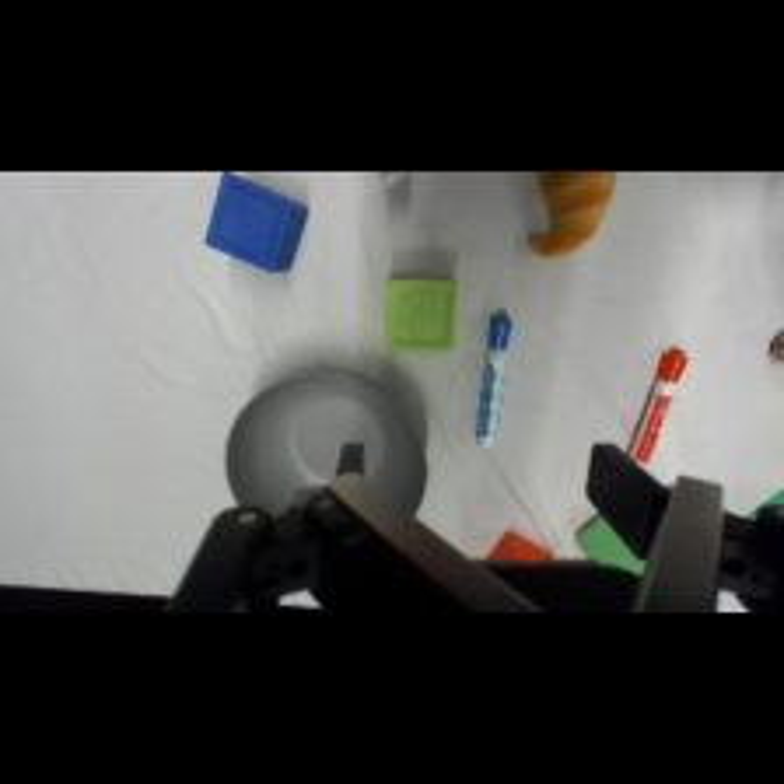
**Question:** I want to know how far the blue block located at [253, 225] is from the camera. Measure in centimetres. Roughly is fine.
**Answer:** 32 centimetres

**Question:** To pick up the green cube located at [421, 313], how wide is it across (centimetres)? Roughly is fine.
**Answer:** 5 centimetres

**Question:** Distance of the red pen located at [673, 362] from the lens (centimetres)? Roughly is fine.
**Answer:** 36 centimetres

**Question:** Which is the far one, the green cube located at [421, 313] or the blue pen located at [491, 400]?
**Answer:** the blue pen

